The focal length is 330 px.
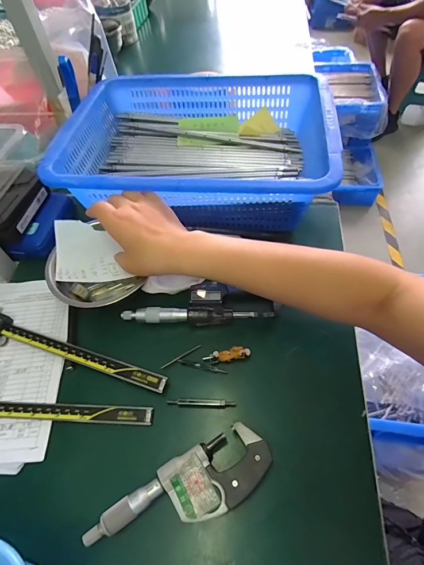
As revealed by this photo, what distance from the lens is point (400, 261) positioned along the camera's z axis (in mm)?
1255

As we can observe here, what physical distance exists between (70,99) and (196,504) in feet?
1.855

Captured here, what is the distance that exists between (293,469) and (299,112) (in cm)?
47.4

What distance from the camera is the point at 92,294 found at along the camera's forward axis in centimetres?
39.6

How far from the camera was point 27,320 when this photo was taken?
0.398 m

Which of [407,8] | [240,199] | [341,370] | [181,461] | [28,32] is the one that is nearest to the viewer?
[181,461]

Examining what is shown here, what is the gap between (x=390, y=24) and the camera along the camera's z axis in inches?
54.50

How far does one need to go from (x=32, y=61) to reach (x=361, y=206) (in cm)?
130.1

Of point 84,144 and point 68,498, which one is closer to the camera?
point 68,498

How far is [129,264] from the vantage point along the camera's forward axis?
0.347 metres

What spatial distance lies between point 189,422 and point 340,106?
4.669 feet

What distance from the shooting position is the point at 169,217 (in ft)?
1.155

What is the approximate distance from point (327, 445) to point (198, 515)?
5.21 inches

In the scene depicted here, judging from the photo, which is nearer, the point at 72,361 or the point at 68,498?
the point at 68,498

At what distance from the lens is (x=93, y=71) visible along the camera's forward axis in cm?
50.5

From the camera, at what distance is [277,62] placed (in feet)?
5.130

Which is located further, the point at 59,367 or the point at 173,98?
the point at 173,98

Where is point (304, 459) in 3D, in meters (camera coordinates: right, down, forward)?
(0.087, 0.167, 0.311)

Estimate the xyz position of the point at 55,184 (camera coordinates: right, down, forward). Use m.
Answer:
(-0.177, -0.112, 0.372)

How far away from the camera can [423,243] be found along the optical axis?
5.315ft

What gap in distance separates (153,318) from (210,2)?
78.59 inches

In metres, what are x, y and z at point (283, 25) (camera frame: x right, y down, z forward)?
(0.308, -1.106, 1.413)

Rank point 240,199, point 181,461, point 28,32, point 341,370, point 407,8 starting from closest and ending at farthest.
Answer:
point 181,461 < point 341,370 < point 240,199 < point 28,32 < point 407,8
